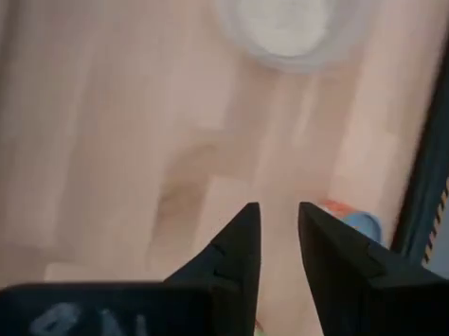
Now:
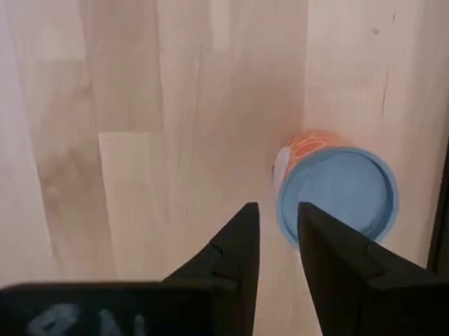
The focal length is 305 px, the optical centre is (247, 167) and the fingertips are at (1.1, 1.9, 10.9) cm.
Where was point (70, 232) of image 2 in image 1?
[165, 237]
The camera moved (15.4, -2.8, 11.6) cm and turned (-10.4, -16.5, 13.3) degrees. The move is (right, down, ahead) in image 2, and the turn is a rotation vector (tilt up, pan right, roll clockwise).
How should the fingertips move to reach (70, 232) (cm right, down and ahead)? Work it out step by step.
In image 1: (165, 237)
Lens distortion: small
Corrected for the turn = (165, 237) rotated by (10.4, 16.5, -13.3) degrees = (266, 185)
Parallax in x = 266 - 70 = 196 px
Pixels from centre = 266 - 247 = 19 px
Depth = (focal length * move right - pixels from centre * move ahead) / parallax = (305 * 15.4 - 19 * 11.6) / 196 = (4697 - 220.4) / 196 = 4476.6 / 196 = 22.8 cm
Right of the camera = (x - centre x) * depth / focal length = (70 - 247) * 22.8 / 305 = -13.2 cm
Down from the camera = (y - centre y) * depth / focal length = (232 - 167) * 22.8 / 305 = 4.9 cm
Offset = (right, down, depth) - fingertips = (-13.2, 4.9, 22.8) - (1.1, 1.9, 10.9) = (-14.3, 3.0, 11.9) cm
Between the fingers? no
